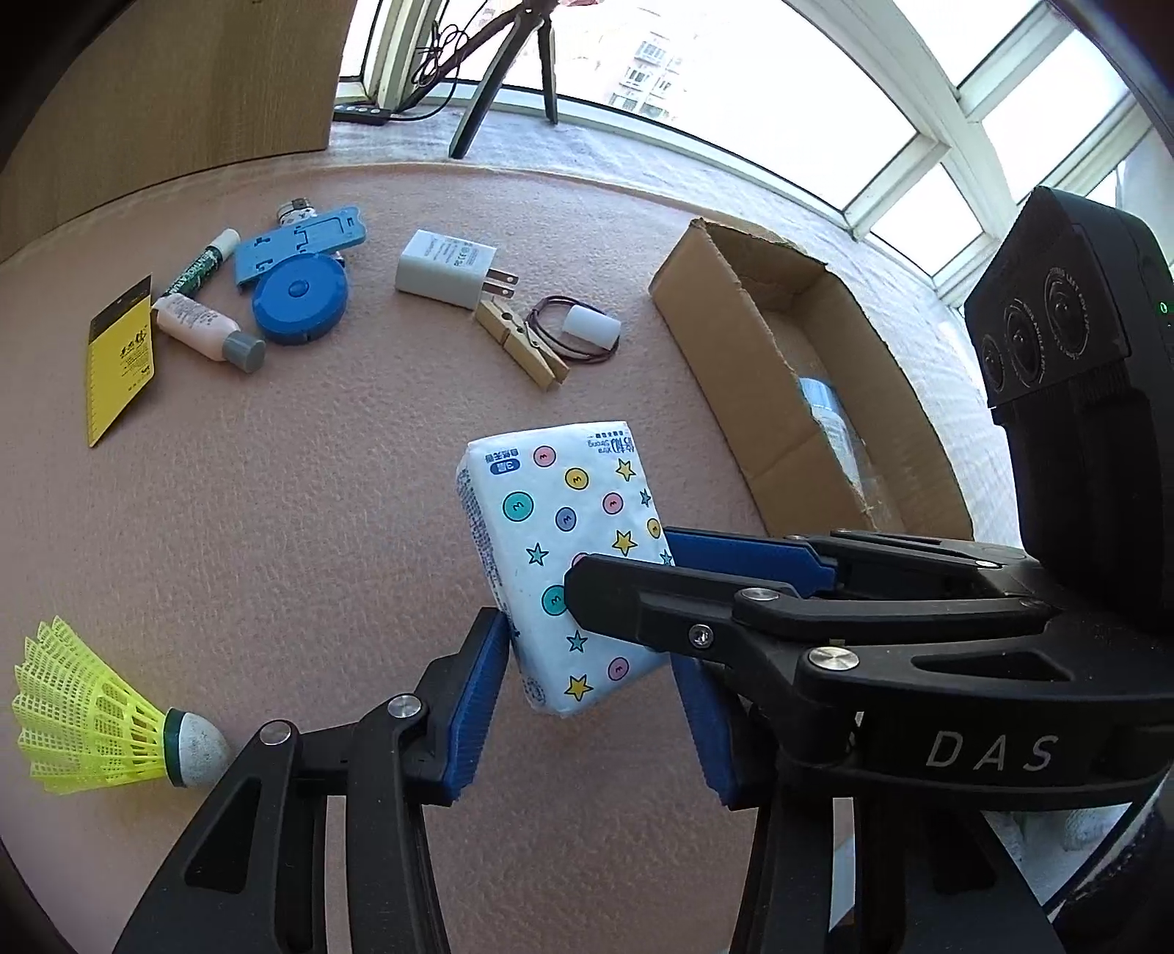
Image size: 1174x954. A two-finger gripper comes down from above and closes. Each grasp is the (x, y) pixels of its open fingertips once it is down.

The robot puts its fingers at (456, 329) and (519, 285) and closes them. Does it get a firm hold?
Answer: Yes

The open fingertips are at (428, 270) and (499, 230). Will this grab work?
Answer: No

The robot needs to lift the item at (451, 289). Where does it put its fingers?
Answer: [[428, 318], [506, 265]]

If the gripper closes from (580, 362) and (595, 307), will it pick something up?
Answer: Yes

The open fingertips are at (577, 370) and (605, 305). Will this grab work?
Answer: Yes

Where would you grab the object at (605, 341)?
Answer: [[588, 298], [589, 375]]

